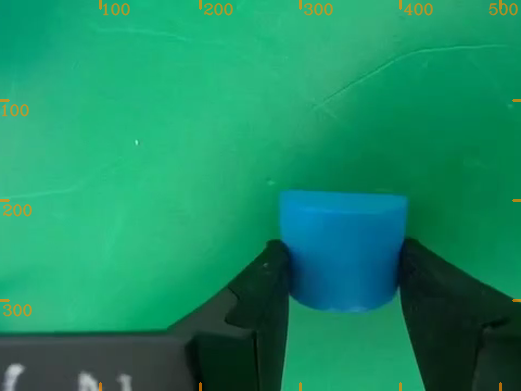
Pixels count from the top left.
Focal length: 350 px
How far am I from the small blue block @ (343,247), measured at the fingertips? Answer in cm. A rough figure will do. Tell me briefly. I'd put it at 2 cm.
